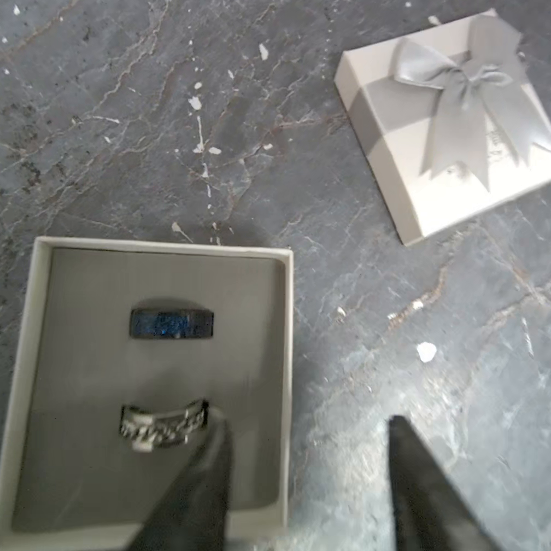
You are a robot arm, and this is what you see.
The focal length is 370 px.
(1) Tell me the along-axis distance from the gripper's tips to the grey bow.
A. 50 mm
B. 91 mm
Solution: B
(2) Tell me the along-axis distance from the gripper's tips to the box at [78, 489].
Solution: 8 mm
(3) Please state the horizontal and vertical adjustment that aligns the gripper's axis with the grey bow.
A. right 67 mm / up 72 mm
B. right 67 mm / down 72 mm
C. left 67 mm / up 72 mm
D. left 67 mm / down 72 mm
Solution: A
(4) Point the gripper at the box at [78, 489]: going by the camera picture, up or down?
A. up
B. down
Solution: B
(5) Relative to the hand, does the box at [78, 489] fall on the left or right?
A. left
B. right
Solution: A
